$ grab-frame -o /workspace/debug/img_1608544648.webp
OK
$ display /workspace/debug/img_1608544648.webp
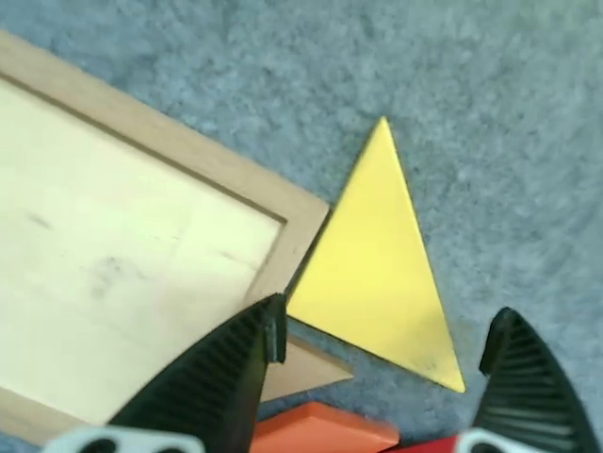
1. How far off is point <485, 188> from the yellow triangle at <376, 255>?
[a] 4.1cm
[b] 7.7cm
[a]
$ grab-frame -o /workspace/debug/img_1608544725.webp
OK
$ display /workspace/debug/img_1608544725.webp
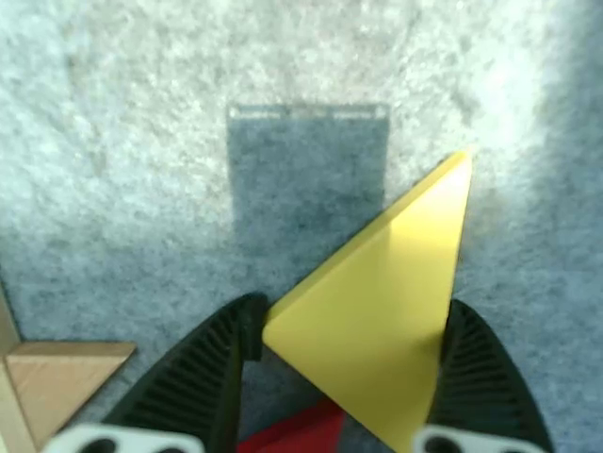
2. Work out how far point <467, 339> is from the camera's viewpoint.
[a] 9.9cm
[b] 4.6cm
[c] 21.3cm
[a]
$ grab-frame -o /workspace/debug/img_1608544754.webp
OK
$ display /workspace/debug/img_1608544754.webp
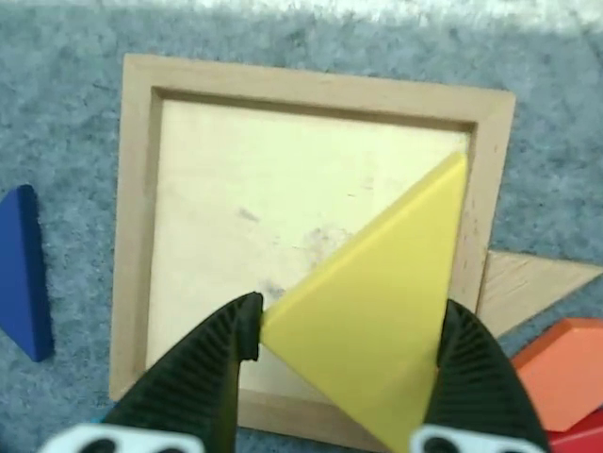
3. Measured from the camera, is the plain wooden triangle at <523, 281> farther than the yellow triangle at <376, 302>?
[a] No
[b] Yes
[b]
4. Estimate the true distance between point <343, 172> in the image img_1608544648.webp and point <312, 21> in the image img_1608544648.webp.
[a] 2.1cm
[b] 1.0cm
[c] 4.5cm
[c]
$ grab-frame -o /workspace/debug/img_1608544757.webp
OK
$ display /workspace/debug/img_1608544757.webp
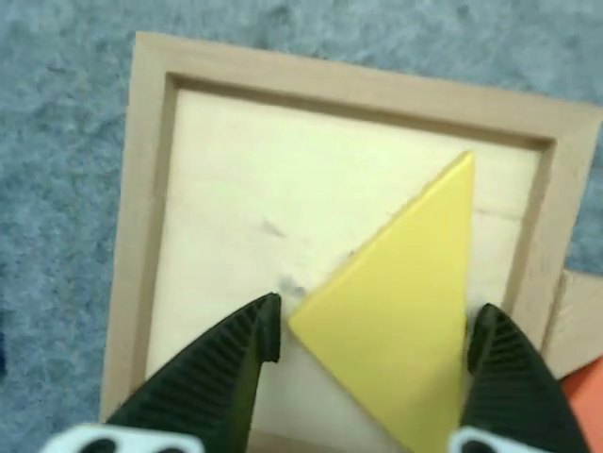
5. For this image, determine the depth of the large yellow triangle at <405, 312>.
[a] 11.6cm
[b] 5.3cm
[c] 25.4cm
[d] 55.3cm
[a]
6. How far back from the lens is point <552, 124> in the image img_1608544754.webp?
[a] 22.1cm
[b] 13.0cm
[b]
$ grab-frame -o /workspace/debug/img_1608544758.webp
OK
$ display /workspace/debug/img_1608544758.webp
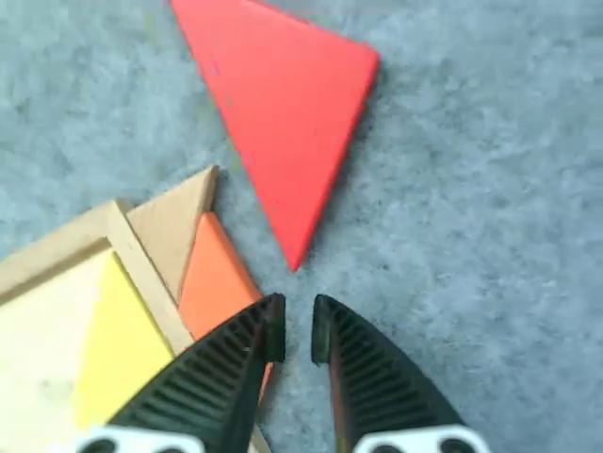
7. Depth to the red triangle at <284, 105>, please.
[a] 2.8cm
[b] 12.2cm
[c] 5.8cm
[b]
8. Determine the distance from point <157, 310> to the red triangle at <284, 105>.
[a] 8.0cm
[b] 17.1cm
[a]
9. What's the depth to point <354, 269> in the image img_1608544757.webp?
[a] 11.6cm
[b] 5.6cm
[a]
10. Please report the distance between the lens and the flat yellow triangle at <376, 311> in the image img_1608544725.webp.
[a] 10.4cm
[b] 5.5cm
[a]
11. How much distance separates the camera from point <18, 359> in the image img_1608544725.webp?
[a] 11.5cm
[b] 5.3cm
[a]
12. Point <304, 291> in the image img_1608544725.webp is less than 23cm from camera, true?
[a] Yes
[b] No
[a]
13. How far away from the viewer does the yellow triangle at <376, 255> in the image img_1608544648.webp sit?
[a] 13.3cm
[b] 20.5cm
[a]
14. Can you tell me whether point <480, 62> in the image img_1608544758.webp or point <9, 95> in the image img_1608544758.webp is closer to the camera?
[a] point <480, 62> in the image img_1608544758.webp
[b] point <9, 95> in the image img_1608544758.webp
[a]
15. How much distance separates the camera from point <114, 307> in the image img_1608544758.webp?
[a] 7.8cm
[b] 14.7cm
[b]
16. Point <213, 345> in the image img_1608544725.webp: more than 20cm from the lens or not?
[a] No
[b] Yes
[a]
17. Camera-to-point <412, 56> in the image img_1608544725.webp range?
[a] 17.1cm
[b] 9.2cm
[b]
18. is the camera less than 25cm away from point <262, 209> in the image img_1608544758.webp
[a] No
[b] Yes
[b]
